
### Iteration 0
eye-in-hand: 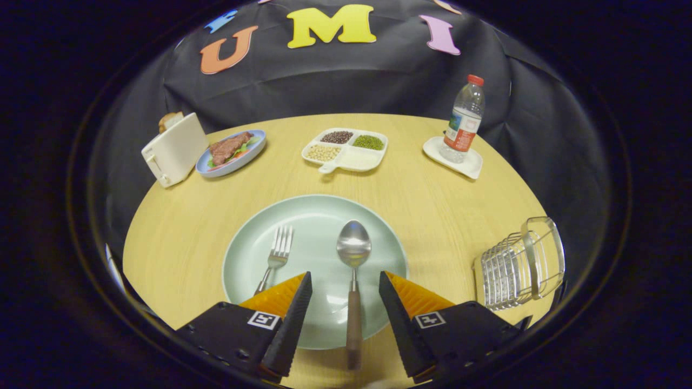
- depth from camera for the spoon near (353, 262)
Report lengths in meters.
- I'd say 0.172 meters.
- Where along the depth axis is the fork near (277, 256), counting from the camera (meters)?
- That's 0.184 meters.

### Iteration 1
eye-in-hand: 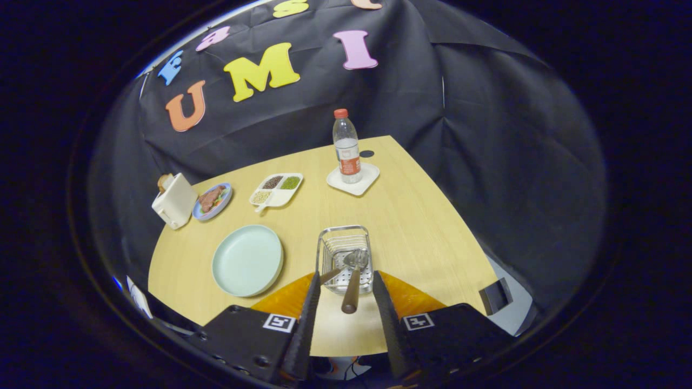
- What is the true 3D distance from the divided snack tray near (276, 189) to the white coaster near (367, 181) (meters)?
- It's about 0.286 meters.
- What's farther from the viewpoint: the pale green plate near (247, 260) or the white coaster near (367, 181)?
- That would be the white coaster.
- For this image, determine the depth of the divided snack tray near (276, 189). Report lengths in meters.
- 0.518 meters.
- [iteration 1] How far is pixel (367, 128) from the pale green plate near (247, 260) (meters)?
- The distance is about 0.839 meters.
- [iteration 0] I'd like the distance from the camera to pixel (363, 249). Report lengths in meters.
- 0.178 meters or so.

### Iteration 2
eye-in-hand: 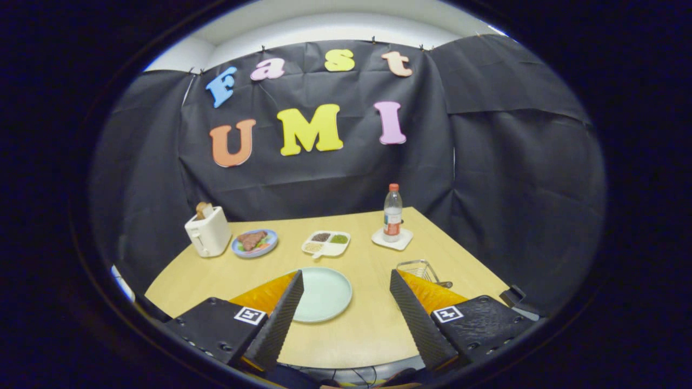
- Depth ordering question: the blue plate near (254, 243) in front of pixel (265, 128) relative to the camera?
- Yes.
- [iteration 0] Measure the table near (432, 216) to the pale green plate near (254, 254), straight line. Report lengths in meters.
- They're about 0.252 meters apart.
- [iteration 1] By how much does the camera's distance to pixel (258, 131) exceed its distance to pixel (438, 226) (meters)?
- By about 0.396 meters.
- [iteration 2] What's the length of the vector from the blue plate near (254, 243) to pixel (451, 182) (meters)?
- roughly 1.134 meters
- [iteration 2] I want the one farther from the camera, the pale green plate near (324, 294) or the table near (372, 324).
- The pale green plate is farther.
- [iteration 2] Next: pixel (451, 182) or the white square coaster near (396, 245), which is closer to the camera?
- Going with the white square coaster near (396, 245).
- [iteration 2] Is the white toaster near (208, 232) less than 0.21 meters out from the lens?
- No.
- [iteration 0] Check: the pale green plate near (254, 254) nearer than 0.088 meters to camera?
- No.
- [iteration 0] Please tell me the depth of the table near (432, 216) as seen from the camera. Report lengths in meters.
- It's roughly 0.237 meters from the lens.
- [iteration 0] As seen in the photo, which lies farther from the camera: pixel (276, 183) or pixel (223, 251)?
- Pixel (276, 183) is the more distant one.
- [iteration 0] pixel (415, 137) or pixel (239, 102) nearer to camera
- Pixel (415, 137) is nearer.
